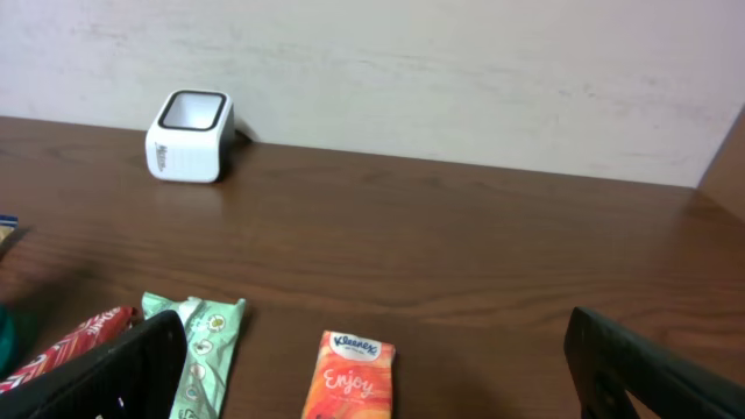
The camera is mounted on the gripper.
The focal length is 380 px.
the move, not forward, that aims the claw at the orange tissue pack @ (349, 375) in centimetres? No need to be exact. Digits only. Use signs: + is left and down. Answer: [+1, +11]
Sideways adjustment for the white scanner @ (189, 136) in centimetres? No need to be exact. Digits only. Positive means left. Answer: +22
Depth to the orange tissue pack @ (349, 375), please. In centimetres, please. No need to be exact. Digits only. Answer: 23
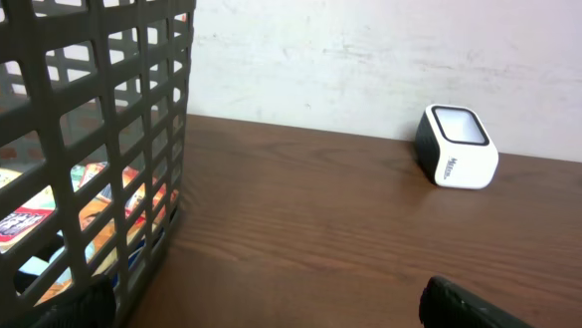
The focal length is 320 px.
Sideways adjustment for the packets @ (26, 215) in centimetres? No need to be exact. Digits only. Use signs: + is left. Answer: +19
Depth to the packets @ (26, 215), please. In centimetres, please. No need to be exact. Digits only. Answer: 25
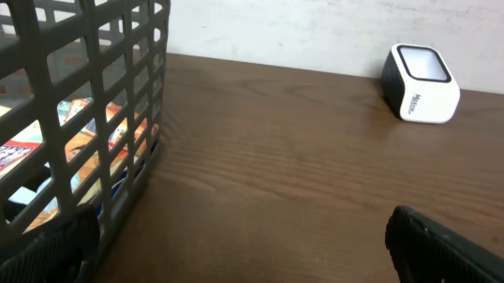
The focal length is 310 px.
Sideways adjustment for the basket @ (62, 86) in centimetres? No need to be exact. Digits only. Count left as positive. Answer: +7
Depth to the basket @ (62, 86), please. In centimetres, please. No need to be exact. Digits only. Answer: 13
